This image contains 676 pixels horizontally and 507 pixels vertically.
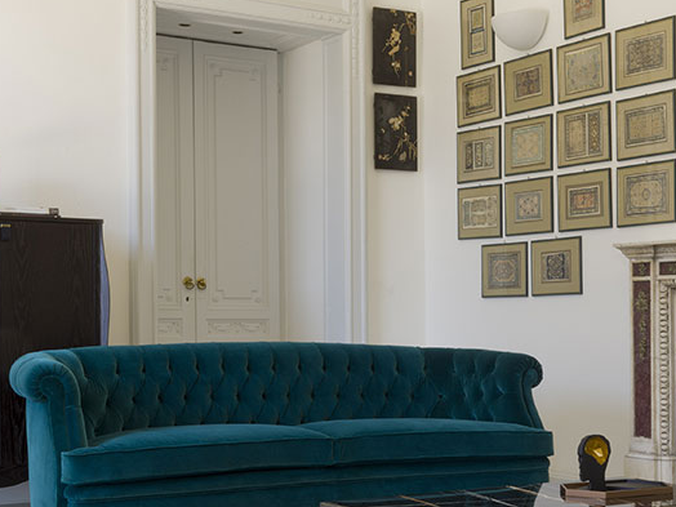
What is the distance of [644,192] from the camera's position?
601 cm

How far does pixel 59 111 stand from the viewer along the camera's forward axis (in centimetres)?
634

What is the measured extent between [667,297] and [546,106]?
4.66ft

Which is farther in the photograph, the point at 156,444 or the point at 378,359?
the point at 378,359

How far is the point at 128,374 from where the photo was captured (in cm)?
507

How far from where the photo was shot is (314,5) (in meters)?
7.20

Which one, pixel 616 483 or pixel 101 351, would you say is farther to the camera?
pixel 101 351

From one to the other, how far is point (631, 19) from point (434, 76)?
5.37 feet

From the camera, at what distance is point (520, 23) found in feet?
21.8

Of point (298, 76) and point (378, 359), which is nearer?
point (378, 359)

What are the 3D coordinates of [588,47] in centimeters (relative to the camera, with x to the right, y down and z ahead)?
(132, -108, 638)

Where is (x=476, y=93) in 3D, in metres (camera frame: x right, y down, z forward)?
(0.82, -0.94, 7.14)

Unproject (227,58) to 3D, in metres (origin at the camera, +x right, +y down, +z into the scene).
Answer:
(-0.69, -1.21, 7.65)

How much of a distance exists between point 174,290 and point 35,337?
1.72m

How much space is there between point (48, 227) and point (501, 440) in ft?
7.72

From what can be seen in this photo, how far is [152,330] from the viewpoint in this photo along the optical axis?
655 centimetres

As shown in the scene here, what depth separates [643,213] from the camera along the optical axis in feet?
19.7

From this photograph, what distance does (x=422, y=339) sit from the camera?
751 centimetres

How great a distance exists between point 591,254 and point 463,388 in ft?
3.86

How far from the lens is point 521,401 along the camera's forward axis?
5477 mm

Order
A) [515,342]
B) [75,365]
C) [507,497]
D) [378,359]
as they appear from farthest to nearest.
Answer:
[515,342] > [378,359] > [75,365] > [507,497]

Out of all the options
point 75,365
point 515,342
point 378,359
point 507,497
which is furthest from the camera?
point 515,342

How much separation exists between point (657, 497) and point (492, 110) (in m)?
3.67
